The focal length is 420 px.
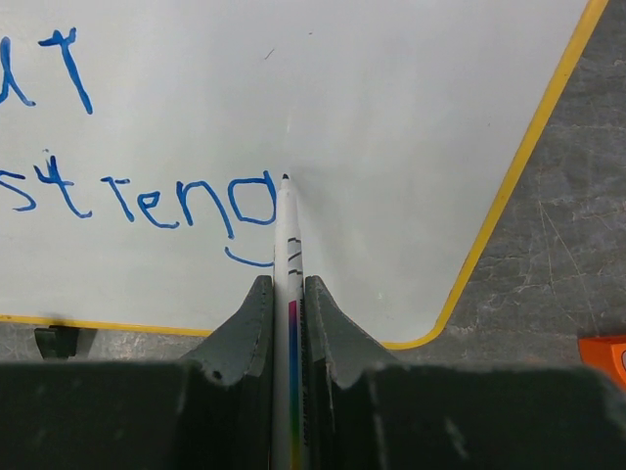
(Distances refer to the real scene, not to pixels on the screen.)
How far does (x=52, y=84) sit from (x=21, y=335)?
0.198m

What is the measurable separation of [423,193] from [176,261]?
132 mm

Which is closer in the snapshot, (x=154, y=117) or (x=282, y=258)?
(x=282, y=258)

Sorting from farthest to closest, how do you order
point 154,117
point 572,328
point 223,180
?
point 572,328 > point 223,180 > point 154,117

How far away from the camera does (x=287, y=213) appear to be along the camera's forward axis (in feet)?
0.526

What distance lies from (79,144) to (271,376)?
140 millimetres

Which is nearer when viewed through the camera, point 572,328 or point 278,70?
point 278,70

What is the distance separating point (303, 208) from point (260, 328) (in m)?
0.112

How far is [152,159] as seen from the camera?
0.605 feet

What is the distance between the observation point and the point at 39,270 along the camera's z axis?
0.756 ft

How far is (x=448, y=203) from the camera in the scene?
7.89 inches

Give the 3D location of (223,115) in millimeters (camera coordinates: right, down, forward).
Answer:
(-37, -49, 171)

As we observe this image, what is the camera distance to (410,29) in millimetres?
150

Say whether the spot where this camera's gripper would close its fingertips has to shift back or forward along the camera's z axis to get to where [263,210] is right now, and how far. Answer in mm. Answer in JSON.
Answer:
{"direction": "forward", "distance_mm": 54}

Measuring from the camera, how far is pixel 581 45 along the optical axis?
0.498 ft

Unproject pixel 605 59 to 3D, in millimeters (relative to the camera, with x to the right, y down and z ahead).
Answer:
(233, -140, 343)

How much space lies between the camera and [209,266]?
0.750 ft

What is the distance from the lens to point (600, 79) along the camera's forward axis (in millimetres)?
340

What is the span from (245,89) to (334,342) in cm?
11.4

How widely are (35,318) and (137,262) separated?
9.4 cm

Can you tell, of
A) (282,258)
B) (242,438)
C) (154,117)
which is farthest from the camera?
(154,117)

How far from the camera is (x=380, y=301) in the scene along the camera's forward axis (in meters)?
0.246

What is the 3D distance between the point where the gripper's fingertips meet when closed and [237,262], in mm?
84

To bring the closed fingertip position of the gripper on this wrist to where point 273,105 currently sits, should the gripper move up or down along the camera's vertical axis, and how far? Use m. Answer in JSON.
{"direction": "up", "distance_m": 0.069}

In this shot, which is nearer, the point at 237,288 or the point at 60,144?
the point at 60,144

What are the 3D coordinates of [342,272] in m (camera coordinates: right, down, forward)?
(0.016, 0.020, 0.230)

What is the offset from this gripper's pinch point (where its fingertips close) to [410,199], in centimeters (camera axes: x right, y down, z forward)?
(5.2, -3.4, 4.9)
